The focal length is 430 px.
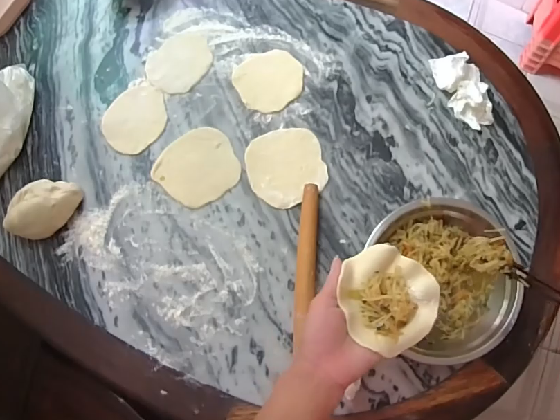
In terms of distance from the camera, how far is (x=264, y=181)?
617 millimetres

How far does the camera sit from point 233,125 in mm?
651

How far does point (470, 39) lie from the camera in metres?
0.66

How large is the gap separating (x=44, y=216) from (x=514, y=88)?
0.81 m

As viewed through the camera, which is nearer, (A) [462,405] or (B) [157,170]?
(A) [462,405]

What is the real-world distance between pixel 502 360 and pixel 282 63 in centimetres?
57.3

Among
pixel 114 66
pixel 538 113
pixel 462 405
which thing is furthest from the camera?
pixel 114 66

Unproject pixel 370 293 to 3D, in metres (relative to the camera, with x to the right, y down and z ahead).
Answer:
(0.090, 0.086, 0.422)

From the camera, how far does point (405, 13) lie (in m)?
0.70

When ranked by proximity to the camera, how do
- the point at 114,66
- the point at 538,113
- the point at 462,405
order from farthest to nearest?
the point at 114,66, the point at 538,113, the point at 462,405

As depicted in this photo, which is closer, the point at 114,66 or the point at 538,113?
the point at 538,113

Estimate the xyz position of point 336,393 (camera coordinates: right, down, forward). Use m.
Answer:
(0.047, 0.174, 0.376)

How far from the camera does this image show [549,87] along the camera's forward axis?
1.60 m

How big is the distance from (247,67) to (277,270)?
33.4 cm

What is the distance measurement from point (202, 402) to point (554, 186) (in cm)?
62.3

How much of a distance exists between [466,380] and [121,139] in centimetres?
63.7

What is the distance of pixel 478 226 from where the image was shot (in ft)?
1.81

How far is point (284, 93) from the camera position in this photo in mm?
656

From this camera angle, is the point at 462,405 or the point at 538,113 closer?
the point at 462,405

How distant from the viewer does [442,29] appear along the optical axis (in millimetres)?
678

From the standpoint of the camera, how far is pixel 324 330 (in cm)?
39.6

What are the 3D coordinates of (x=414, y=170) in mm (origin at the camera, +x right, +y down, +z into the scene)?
(198, -59, 607)

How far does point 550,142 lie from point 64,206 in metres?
0.80
